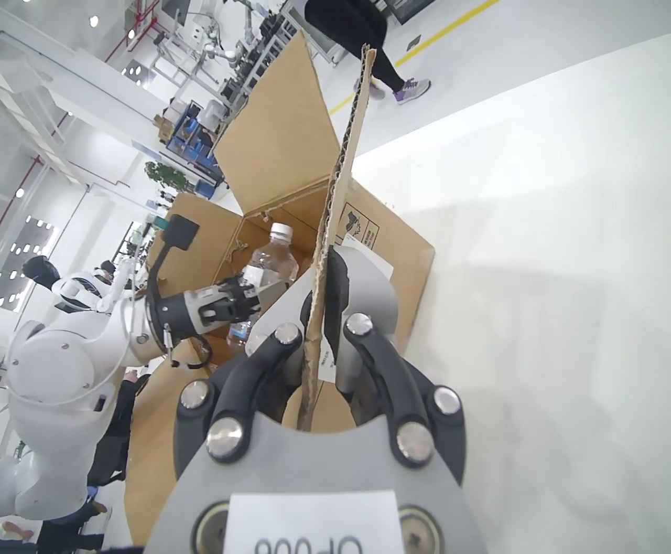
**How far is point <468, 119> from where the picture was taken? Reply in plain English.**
The camera is separated from point <468, 119> by 34.4 centimeters.

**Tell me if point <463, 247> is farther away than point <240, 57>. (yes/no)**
No.

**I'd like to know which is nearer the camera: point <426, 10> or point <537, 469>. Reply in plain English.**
Comparing point <426, 10> and point <537, 469>, the smaller distance from the camera belongs to point <537, 469>.

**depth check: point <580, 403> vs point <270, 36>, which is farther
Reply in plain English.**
Of point <580, 403> and point <270, 36>, the camera is farther from point <270, 36>.

